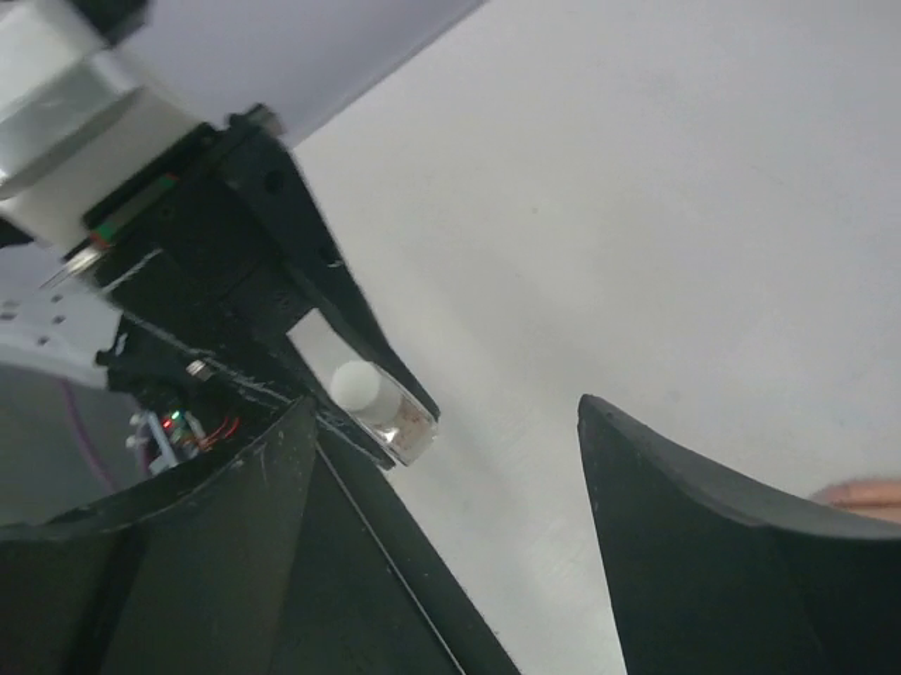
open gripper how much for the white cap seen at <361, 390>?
0.017 m
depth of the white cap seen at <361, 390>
0.181 m
